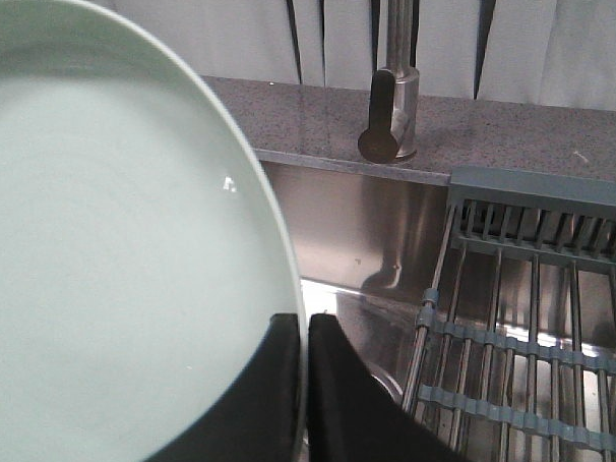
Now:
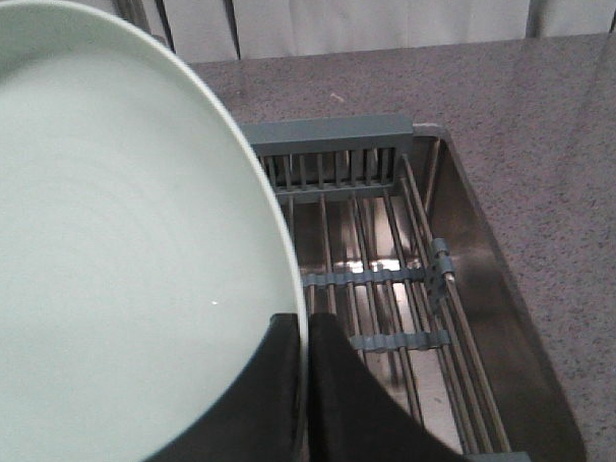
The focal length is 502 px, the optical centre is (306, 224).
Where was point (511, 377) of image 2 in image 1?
out of view
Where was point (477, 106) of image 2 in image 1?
out of view
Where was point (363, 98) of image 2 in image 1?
[611, 163]
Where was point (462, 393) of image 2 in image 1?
out of view
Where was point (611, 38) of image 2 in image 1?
out of view
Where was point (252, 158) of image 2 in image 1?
moved
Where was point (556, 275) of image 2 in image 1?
out of view
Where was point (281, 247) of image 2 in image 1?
moved
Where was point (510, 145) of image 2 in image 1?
out of view
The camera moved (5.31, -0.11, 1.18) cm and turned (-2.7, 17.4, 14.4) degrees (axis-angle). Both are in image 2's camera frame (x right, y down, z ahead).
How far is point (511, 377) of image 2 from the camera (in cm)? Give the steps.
Same point in image 1: out of view, so can't triangulate
Depth by eye ≈ 35.6 cm
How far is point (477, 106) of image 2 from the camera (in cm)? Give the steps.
Same point in image 1: out of view, so can't triangulate
Depth by eye ≈ 54.5 cm
